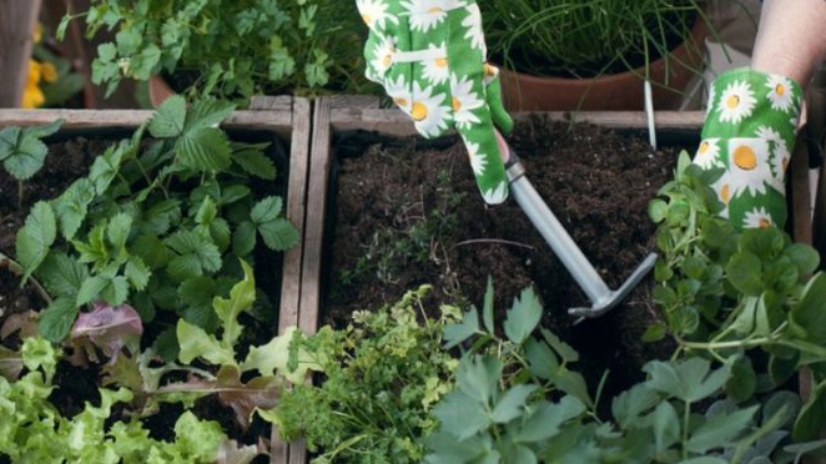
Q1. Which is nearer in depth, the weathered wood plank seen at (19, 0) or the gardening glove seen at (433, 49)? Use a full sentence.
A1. Out of the weathered wood plank seen at (19, 0) and the gardening glove seen at (433, 49), closest to the camera is the gardening glove.

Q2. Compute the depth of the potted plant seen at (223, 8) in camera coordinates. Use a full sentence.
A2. Seen from the camera, the potted plant seen at (223, 8) lies at a depth of 5.8 feet.

